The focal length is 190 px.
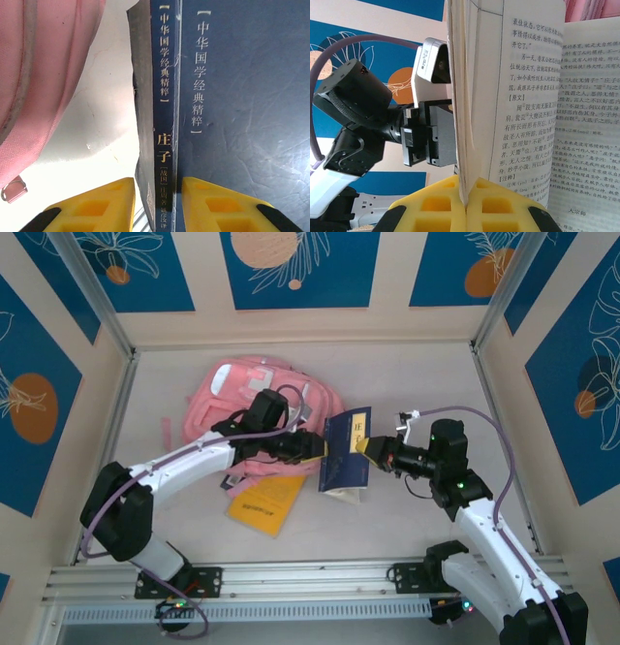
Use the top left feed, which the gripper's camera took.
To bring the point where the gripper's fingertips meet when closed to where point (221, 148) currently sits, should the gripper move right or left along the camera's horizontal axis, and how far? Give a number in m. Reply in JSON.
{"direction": "right", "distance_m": 0.033}

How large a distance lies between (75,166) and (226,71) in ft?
0.682

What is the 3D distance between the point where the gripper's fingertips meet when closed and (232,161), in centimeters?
4.1

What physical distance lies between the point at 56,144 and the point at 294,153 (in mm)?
213

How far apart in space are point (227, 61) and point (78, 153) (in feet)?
0.671

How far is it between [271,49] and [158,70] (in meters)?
0.051

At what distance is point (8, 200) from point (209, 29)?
220 millimetres

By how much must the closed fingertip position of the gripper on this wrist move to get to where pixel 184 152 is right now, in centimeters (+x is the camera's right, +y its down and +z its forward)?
(1.3, -1.6, 0.5)

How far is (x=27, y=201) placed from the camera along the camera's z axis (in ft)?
0.619

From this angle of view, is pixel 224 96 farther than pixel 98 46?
No

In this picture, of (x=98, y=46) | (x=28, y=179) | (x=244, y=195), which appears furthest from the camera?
(x=98, y=46)

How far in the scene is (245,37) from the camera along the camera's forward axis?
8.2 cm

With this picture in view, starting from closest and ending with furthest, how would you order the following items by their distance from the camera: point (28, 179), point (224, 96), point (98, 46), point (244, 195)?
point (244, 195)
point (224, 96)
point (28, 179)
point (98, 46)

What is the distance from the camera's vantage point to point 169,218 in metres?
0.096

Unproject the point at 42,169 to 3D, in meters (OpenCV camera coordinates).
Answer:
(-0.119, 0.057, 0.198)

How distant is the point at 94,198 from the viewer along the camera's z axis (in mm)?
72

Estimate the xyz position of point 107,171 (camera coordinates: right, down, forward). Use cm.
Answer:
(-6.8, 7.9, 26.8)

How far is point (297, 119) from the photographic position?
0.095m

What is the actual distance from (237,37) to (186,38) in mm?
22

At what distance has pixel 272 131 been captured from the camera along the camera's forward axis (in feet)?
0.320

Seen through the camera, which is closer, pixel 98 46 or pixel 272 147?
pixel 272 147

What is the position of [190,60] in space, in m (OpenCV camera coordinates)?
(0.016, -0.025, 0.085)

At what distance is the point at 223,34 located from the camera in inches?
3.21

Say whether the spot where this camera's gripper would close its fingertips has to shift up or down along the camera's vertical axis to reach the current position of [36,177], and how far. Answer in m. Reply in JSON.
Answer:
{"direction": "down", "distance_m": 0.029}

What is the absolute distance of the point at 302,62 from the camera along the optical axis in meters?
0.085

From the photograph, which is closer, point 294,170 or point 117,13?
point 294,170

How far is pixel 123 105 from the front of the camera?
281 millimetres
